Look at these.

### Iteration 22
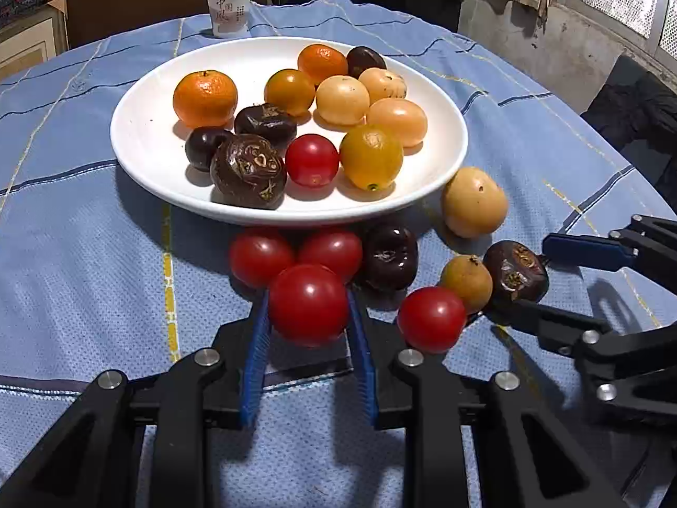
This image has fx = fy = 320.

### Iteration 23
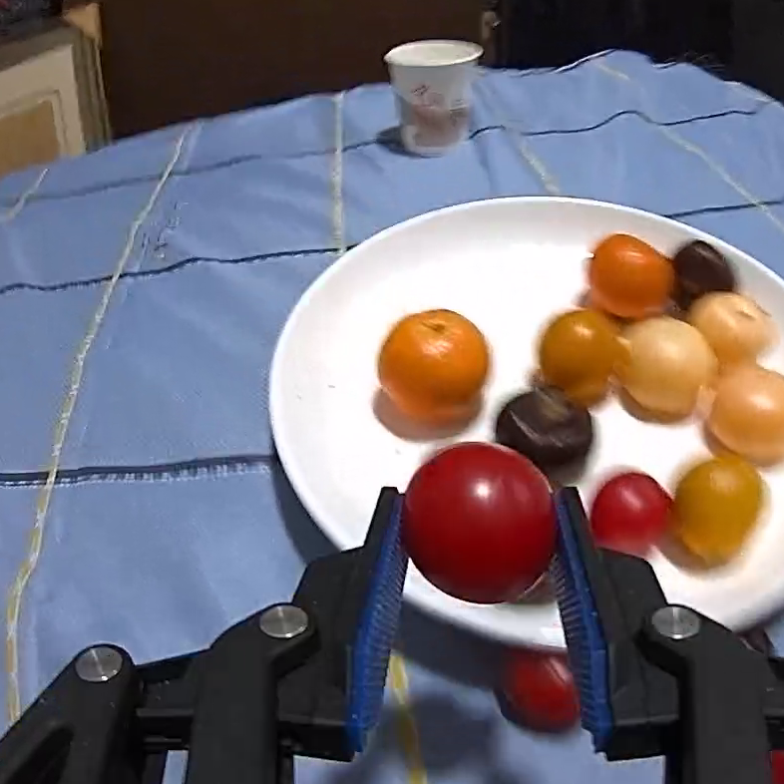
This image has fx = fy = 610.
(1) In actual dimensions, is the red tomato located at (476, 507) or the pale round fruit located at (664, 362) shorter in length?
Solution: the red tomato
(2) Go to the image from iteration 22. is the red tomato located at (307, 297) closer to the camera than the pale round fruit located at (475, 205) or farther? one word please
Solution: closer
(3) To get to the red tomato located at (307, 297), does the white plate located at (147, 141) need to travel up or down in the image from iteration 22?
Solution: down
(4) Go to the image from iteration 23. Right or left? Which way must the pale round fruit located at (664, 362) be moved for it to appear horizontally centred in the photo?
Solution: left
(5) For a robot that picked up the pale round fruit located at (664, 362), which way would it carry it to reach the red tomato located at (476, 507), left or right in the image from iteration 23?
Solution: left
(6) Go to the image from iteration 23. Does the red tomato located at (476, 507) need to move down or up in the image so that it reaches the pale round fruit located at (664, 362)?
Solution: up
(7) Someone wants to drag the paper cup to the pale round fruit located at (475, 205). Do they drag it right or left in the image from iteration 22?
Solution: right
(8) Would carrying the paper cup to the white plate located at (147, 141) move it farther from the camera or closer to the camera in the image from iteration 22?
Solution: closer
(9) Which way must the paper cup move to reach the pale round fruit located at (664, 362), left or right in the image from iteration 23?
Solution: right
